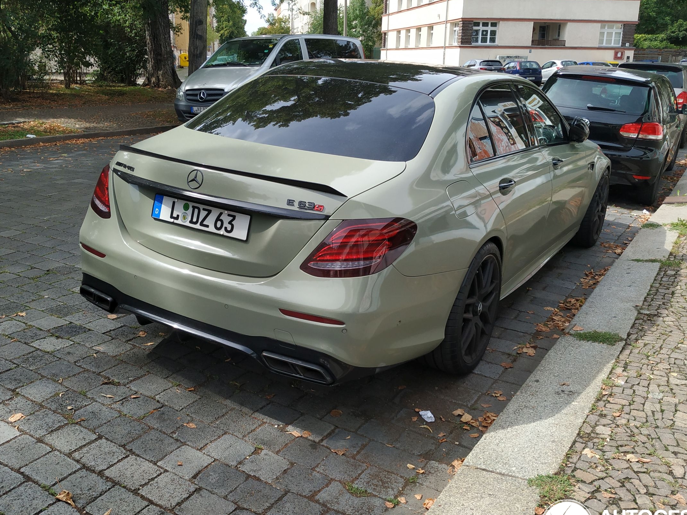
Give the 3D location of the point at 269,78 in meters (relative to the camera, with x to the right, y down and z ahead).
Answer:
(-0.50, -1.21, 4.51)

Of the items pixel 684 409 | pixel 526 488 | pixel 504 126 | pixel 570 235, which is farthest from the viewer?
pixel 570 235

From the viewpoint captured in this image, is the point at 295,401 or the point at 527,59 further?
the point at 527,59

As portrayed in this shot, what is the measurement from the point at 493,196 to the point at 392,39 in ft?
241

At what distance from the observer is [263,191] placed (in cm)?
310

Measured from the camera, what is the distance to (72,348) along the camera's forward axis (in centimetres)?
404

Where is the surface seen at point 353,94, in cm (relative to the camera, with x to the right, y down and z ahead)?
(6, -98, 400)

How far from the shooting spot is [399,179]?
3281 mm

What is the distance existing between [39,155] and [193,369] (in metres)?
8.96

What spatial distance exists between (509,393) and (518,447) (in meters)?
0.76

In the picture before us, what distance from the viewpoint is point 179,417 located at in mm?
3395

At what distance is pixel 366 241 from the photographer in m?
3.01

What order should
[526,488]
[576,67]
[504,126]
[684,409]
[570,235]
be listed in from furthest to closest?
[576,67] > [570,235] > [504,126] > [684,409] > [526,488]

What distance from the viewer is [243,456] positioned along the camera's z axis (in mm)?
3117

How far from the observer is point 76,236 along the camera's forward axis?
21.0 ft

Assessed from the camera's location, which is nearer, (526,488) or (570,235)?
(526,488)

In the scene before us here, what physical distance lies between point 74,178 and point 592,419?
793cm

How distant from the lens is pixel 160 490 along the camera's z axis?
111 inches

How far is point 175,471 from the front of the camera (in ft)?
9.70

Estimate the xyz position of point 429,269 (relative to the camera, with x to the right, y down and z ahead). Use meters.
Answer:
(0.42, 0.06, 3.33)

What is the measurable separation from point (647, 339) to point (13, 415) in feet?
12.6

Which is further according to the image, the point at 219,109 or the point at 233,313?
the point at 219,109

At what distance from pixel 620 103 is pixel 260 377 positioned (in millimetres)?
7347
